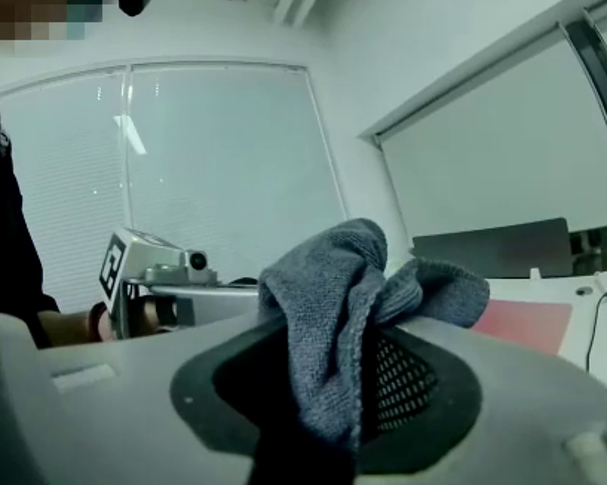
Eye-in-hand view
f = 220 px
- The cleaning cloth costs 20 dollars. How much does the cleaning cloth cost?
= The cleaning cloth costs 20 dollars.
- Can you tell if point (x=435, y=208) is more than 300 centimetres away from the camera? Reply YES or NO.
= NO.
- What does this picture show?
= It shows a blue-grey cloth hanging over a dark-rimmed opening in a pale surface, with a person's arm and a small camera-like device behind it.
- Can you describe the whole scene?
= A fuzzy blue-grey cloth hangs over a dark-rimmed opening with mesh inside, set in a pale surface. Behind it on the left are a person's arm and a device with a black-and-white marker and a lens. The room has white walls, large panels with blinds, and a dark screen-like panel on the right.
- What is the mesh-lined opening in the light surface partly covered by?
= A blue-grey cloth is draped over it.
